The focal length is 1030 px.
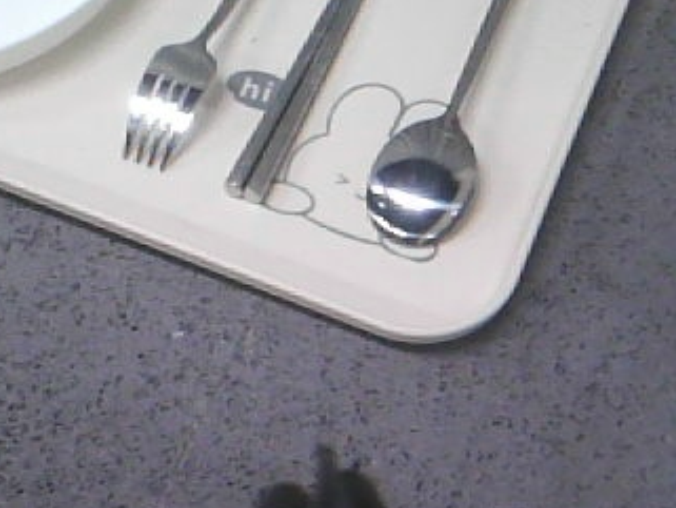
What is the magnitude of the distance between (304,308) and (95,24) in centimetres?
15.2

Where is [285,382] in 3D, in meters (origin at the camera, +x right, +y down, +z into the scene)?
(-0.017, 0.041, 0.327)

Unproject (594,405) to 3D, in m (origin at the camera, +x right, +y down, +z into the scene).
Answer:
(0.080, 0.047, 0.326)

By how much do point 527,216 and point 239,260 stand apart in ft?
0.330

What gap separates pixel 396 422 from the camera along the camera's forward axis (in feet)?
1.053

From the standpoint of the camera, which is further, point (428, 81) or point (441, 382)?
point (428, 81)

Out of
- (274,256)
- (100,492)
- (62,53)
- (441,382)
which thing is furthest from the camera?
(62,53)

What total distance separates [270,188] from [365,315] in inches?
2.60

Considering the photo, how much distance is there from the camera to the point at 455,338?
13.33 inches

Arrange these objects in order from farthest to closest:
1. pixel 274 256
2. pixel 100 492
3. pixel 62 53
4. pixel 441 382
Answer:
pixel 62 53, pixel 274 256, pixel 441 382, pixel 100 492

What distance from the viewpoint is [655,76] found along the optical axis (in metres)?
0.405

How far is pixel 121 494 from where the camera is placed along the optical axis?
0.305 metres

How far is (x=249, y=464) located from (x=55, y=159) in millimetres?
137

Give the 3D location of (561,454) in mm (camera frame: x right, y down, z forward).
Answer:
(68, 61, 317)

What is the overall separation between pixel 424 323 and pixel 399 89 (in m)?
0.104

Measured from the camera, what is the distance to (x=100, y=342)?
13.09 inches

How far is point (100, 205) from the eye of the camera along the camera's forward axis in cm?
36.0

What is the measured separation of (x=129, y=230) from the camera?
1.132 ft

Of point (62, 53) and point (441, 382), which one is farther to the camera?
point (62, 53)

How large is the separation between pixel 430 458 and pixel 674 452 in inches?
2.91

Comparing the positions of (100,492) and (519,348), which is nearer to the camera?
(100,492)

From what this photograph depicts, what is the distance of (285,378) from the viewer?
12.91 inches

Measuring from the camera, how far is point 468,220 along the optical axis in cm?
36.3
